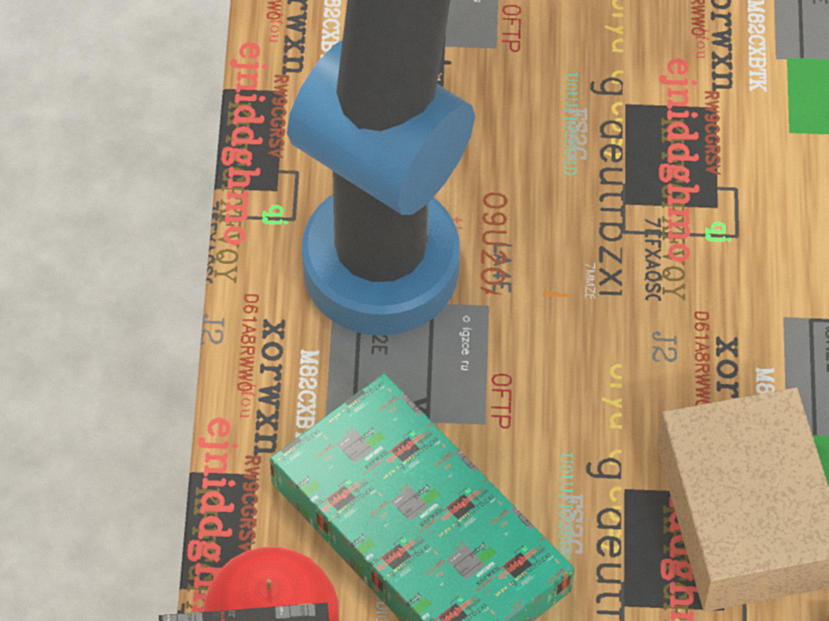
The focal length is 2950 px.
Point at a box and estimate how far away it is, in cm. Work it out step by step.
Pixel: (748, 497)
Endpoints: (729, 399), (767, 598)
Size in pixels = √((767 − 729)² + (598 − 399)²) = 203 px
Physical size ≈ 12.6 cm
Depth = focal length × physical size ÷ size in pixels = 2950 × 12.6 ÷ 203 = 183.1 cm
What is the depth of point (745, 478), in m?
1.810
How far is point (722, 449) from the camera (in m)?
1.820
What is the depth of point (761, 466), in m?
1.815
